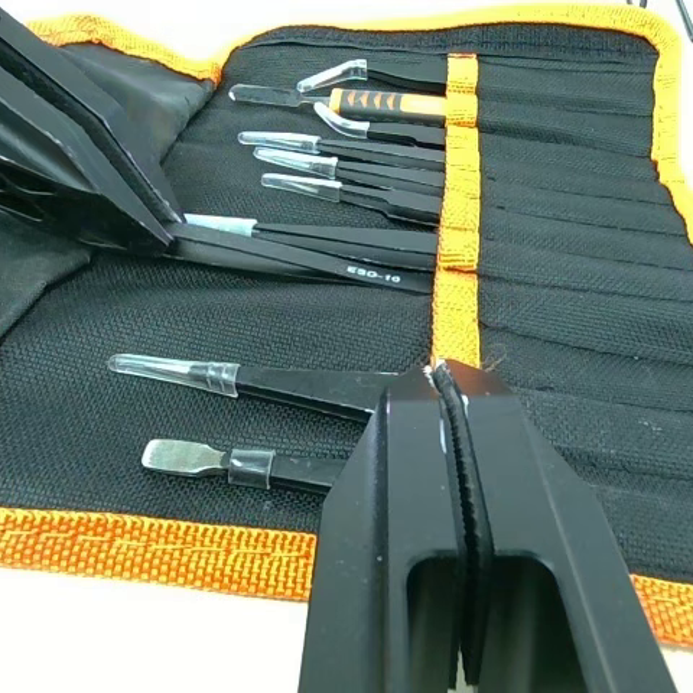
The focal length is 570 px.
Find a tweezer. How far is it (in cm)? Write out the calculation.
Pixel: (415, 208)
Opposite edges: (262, 183), (439, 211)
Size in pixels = sqrt((439 - 262)**2 + (211 - 183)**2) = 179 px
Real size ~ 5.1 cm
Depth = focal length * real size / size in pixels = 570 * 5.1 / 179 = 16.2 cm
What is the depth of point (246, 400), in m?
0.109
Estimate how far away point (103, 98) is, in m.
0.136
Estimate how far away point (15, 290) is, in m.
0.125
